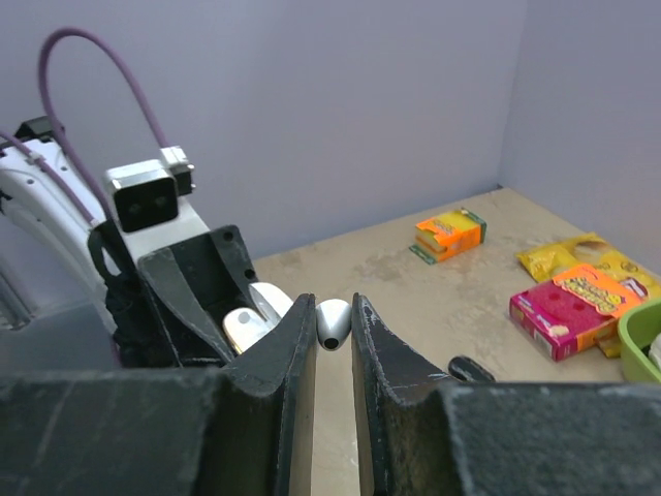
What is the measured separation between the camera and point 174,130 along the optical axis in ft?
2.209

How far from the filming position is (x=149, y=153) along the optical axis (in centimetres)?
67.9

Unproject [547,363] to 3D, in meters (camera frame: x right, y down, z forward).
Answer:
(0.289, 0.150, 0.556)

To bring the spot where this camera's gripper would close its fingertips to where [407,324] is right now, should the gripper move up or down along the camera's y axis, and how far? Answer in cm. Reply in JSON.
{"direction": "down", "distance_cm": 9.3}

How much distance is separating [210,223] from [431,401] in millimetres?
793

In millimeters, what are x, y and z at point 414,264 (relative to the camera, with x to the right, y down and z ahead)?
(142, 18, 764)

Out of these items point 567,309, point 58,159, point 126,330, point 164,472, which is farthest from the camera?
point 567,309

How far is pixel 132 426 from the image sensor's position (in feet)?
0.103

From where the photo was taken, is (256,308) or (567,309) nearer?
(256,308)

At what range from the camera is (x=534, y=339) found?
58.1 centimetres

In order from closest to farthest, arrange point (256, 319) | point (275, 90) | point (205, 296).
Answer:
point (256, 319) < point (205, 296) < point (275, 90)

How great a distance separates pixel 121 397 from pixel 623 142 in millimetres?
845

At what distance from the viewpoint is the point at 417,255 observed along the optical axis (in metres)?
0.781

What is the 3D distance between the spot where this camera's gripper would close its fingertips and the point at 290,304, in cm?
9.0

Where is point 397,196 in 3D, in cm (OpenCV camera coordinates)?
(13.1, -12.9, 91.3)

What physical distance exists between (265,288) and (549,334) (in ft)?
1.493

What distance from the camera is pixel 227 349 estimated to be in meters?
0.241

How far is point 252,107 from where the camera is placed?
70.2 cm

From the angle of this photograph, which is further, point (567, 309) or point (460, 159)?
point (460, 159)

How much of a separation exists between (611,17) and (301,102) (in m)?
0.527

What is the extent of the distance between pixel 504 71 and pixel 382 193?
36.0 centimetres

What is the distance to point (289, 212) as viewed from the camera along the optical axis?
0.832m

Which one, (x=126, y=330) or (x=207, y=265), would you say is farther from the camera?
(x=126, y=330)

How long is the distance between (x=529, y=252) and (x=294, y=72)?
0.519 meters

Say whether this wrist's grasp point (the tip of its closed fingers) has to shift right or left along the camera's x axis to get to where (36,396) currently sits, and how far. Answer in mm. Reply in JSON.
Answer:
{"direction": "left", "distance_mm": 23}

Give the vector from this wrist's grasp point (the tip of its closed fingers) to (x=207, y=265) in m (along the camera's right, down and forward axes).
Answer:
(-0.094, -0.010, 0.144)

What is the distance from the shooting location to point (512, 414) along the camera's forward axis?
32 millimetres
